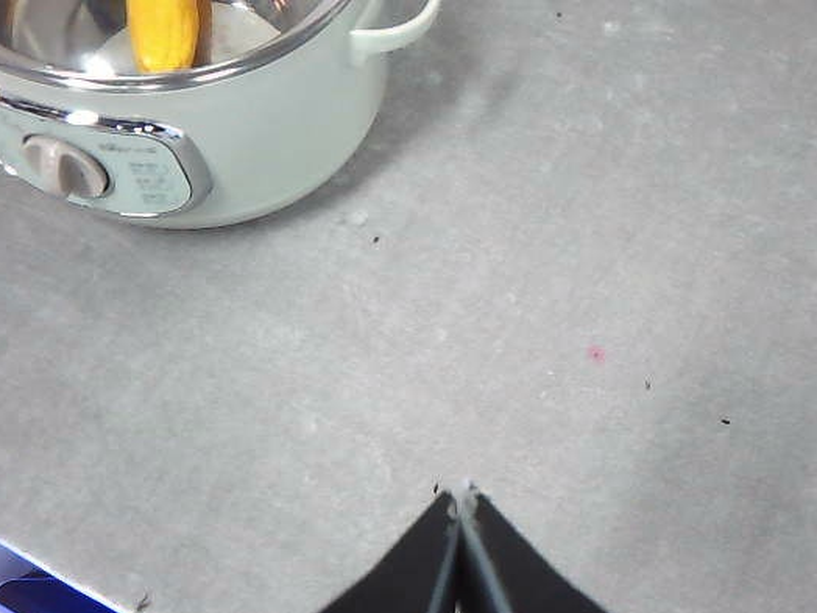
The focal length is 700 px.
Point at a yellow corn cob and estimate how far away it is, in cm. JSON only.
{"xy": [162, 24], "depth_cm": 39.5}
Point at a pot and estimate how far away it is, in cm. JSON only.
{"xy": [222, 141], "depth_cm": 35.1}
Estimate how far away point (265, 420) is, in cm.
40.6
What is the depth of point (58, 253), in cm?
42.2
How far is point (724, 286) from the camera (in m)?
0.474
